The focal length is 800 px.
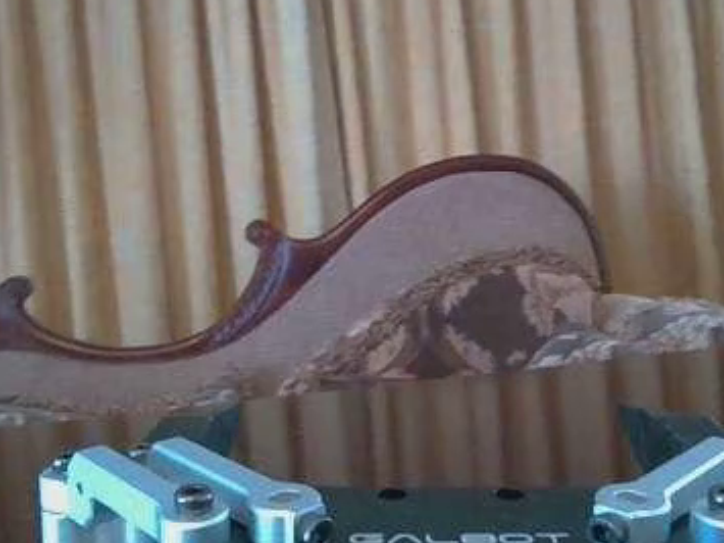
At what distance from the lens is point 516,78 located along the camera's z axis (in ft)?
7.797

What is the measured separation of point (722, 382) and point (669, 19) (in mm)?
2078

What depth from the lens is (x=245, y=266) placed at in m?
2.291

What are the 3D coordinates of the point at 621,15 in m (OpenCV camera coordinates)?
(0.793, -0.785, 2.377)

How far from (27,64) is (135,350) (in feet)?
3.194

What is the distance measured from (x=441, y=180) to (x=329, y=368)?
1.750 feet

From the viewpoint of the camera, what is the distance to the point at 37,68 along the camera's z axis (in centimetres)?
224.6

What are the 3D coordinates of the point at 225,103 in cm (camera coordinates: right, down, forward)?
(-38.8, -48.1, 226.9)

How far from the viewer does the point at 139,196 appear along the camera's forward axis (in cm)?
228.0

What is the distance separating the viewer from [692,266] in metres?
2.382

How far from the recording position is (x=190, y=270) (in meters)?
2.304

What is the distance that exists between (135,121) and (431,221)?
0.978 m

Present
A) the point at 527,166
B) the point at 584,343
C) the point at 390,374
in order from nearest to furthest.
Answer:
the point at 584,343
the point at 390,374
the point at 527,166

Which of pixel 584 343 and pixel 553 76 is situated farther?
pixel 553 76

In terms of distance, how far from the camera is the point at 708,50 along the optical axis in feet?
7.912

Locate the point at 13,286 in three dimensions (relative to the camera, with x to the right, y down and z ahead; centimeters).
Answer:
(-76.8, 3.2, 178.8)

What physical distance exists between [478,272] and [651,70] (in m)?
1.219

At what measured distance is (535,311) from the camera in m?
1.553

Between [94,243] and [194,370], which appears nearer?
[194,370]

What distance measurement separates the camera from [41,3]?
2.237 m

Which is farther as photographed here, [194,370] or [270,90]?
[270,90]

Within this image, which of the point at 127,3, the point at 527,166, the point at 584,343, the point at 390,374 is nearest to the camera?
the point at 584,343

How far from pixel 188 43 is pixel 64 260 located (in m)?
0.707
